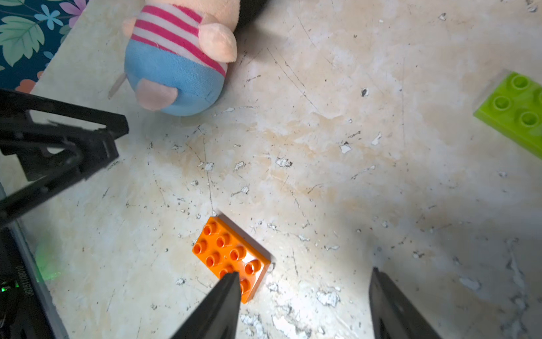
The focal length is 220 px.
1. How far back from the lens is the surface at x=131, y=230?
24.7 cm
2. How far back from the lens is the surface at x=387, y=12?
17.0 cm
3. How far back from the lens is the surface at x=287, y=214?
17.8 cm
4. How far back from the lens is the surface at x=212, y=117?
22.9 cm
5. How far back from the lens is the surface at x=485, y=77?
13.3 cm
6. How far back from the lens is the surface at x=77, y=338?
24.9 cm
